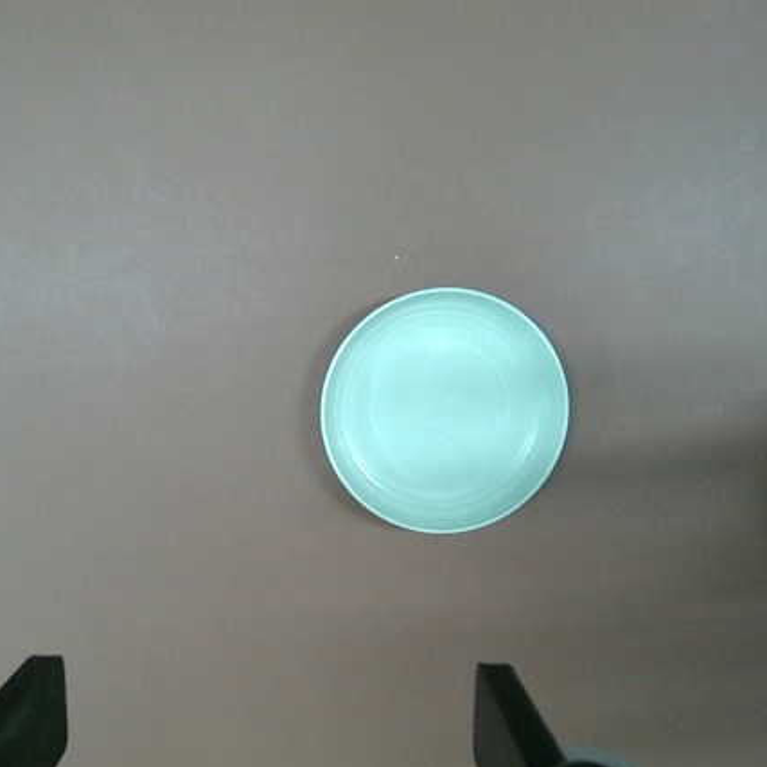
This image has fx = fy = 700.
**Question:** Width of the small pale green button please. Use metres.
**Answer:** 0.184m

**Question:** Checking: how far is the small pale green button from my camera right now (metres)?
**Answer:** 0.537m

